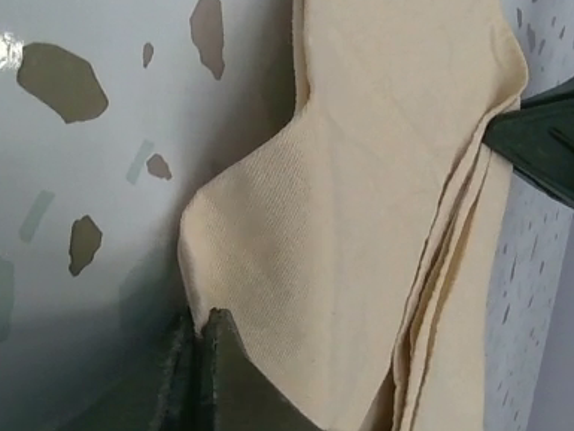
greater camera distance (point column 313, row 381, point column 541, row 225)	point column 541, row 225
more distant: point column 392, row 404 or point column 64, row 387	point column 392, row 404
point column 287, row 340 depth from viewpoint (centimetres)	16.5
